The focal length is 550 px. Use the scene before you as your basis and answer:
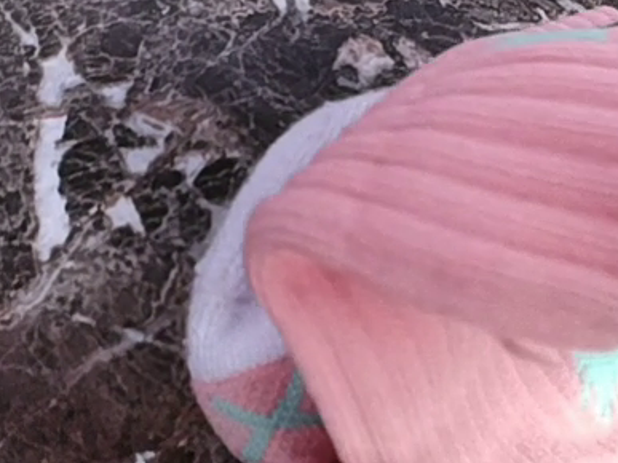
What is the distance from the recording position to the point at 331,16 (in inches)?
4.70

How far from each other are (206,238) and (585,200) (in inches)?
2.82

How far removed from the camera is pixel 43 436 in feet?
0.271

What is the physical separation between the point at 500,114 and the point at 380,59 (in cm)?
7.9

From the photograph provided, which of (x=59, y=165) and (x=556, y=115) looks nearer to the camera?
(x=556, y=115)

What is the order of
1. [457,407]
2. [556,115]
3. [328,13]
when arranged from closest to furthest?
[556,115], [457,407], [328,13]

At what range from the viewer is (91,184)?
9.3cm

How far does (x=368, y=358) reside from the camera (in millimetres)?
66

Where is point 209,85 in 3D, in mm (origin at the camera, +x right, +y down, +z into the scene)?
(-20, -29, 105)

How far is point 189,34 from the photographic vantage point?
105 mm

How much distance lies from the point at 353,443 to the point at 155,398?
0.042 metres

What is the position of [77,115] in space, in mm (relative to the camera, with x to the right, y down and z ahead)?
(-43, -21, 94)

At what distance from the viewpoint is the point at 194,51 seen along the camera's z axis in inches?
4.13

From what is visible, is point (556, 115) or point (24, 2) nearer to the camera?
point (556, 115)

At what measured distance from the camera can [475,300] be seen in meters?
0.045

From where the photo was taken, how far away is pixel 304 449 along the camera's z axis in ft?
0.252
